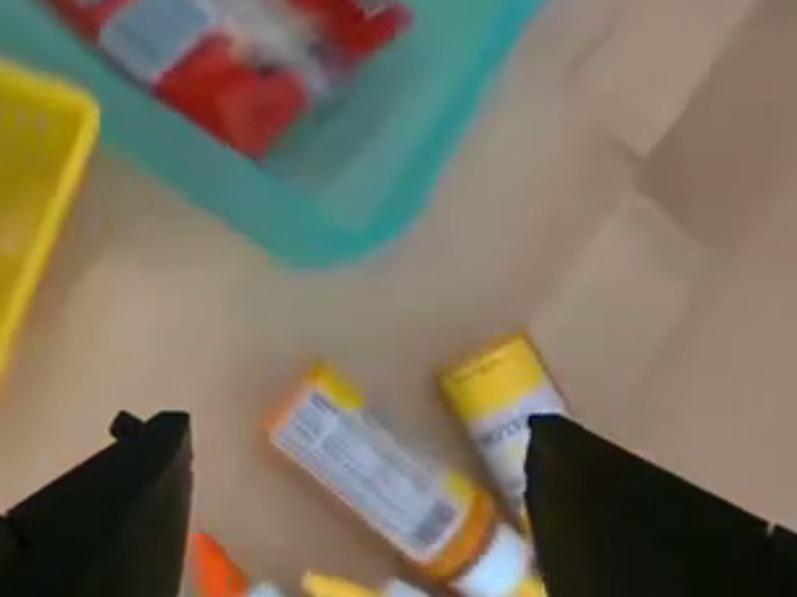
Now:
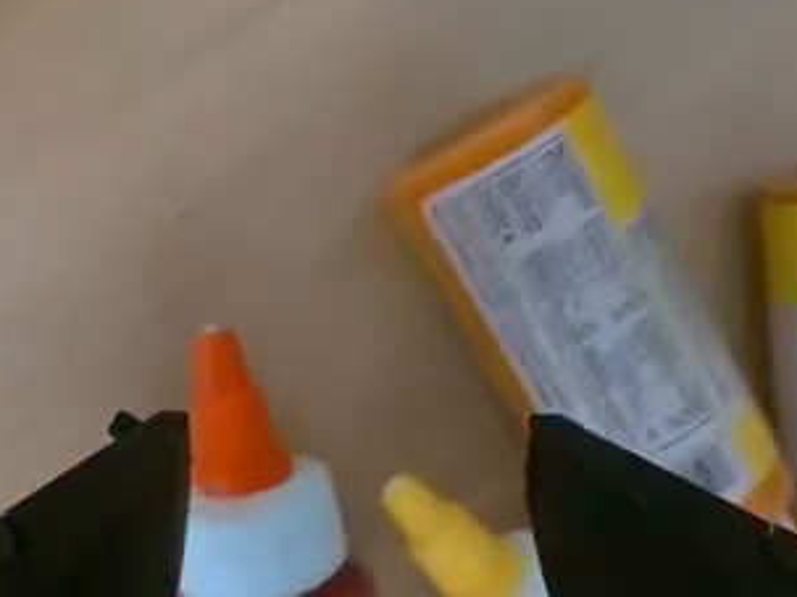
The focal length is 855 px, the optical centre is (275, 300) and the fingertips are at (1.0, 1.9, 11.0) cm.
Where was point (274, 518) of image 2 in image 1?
out of view
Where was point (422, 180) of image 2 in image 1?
[267, 424]
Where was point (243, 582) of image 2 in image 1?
out of view
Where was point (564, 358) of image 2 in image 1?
[356, 485]
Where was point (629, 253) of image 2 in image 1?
[365, 426]
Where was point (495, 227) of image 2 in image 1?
[303, 436]
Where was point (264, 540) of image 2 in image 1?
out of view
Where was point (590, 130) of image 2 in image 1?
[329, 378]
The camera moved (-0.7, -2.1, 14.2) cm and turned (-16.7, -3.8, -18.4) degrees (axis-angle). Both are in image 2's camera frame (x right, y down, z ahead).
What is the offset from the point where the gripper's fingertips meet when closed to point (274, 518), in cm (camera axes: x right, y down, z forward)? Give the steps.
In image 1: out of view, so can't triangulate
Depth ≈ 12.9 cm
Right of the camera = (x - centre x) * depth / focal length = (274 - 275) * 12.9 / 855 = 0.0 cm
Down from the camera = (y - centre y) * depth / focal length = (518 - 300) * 12.9 / 855 = 3.3 cm
From the fingertips = (right, down, depth) - fingertips = (0.0, 3.3, 12.9) - (1.0, 1.9, 11.0) = (-1.0, 1.4, 1.9) cm
Is that point where the fingertips would close? no
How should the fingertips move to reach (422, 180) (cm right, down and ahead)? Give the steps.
In image 1: (267, 424)
Lens distortion: small
With the camera's turn undone = (267, 424) rotated by (16.7, 3.8, 18.4) degrees = (324, 177)
Disparity in x = 324 - 422 = -98 px
Pixels from centre = 324 - 275 = 49 px
Depth = (focal length * move right - pixels from centre * move ahead) / disparity = (855 * (-0.7) - 49 * 14.2) / (-98) = (-598.5 - 695.8) / (-98) = -1294.3 / (-98) = 13.2 cm
Right of the camera = (x - centre x) * depth / focal length = (422 - 275) * 13.2 / 855 = 2.3 cm
Down from the camera = (y - centre y) * depth / focal length = (180 - 300) * 13.2 / 855 = -1.9 cm
From the fingertips = (right, down, depth) - fingertips = (2.3, -1.9, 13.2) - (1.0, 1.9, 11.0) = (1.3, -3.8, 2.2) cm
Is that point where the fingertips would close? no
